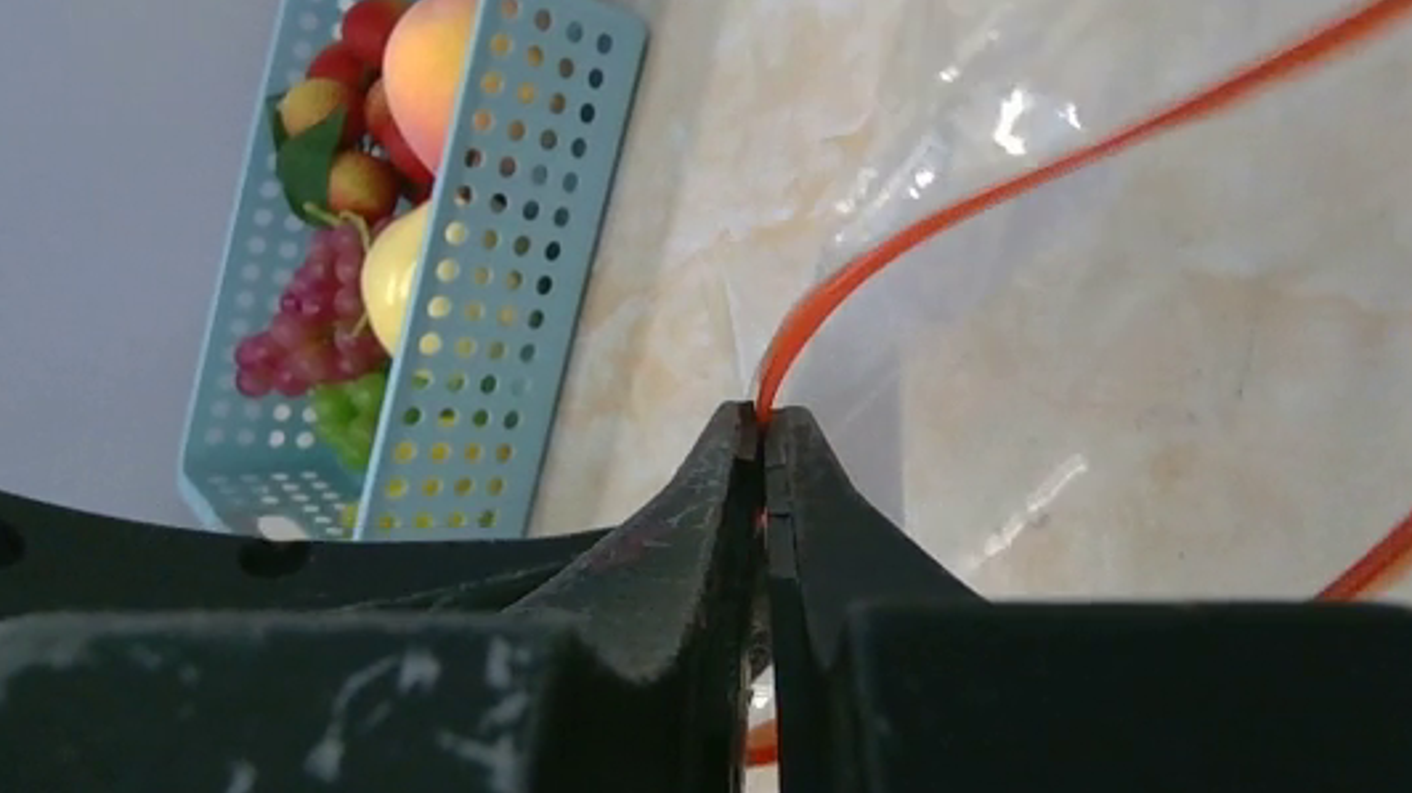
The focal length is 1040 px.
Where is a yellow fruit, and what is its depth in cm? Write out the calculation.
Position in the image: (388, 266)
Endpoints: (376, 334), (401, 215)
Apparent span = √((401 - 376)² + (334 - 215)²) = 122 px
Actual span ≈ 5.1 cm
Distance = focal length × actual span / apparent span = 1040 × 5.1 / 122 = 43.5 cm
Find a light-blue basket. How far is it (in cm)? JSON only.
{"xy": [556, 57], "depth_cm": 41.3}
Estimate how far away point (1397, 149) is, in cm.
24.8
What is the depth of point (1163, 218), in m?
0.285
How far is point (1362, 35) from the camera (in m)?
0.256
